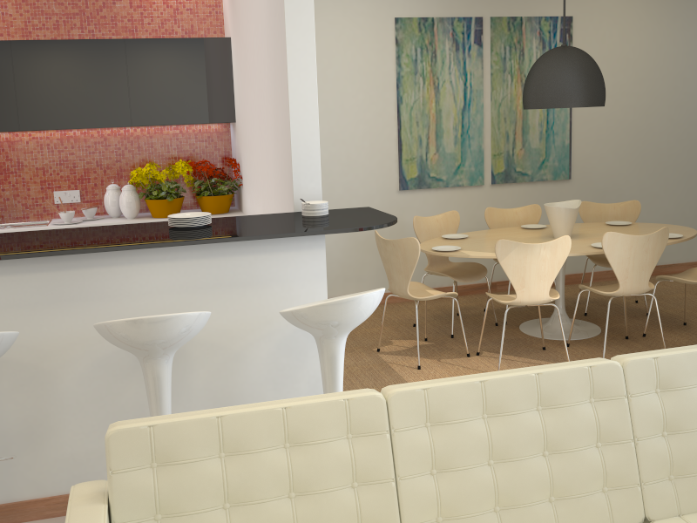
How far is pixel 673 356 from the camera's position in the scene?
2.50m

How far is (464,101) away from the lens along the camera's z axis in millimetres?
6939

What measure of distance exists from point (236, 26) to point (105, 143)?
1.48 m

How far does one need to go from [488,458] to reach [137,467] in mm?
1010

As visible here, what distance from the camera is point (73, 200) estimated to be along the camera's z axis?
618cm

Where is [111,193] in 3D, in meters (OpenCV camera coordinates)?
(-1.87, -0.54, 6.01)

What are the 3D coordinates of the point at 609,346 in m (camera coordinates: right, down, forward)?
(1.88, 0.61, 5.62)

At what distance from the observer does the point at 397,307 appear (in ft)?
22.8

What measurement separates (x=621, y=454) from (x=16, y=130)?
4895 mm

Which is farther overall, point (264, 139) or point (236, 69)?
point (236, 69)

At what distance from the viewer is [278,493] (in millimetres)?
2142

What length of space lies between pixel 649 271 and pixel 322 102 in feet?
9.85

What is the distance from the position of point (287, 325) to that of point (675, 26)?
18.8 ft

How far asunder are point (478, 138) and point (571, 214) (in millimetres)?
1531

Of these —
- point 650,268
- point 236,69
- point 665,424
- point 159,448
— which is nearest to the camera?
point 159,448

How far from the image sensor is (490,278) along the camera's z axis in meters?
6.62

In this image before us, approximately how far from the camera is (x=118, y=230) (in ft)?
12.2

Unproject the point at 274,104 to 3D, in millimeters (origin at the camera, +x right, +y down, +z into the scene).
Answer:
(-426, -910, 4434)

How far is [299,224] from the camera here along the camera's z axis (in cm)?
368

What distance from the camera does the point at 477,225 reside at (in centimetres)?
721

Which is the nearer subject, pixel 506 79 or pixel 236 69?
pixel 236 69

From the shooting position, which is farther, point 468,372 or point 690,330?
point 690,330

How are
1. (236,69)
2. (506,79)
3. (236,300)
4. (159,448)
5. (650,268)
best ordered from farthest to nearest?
(506,79) → (236,69) → (650,268) → (236,300) → (159,448)
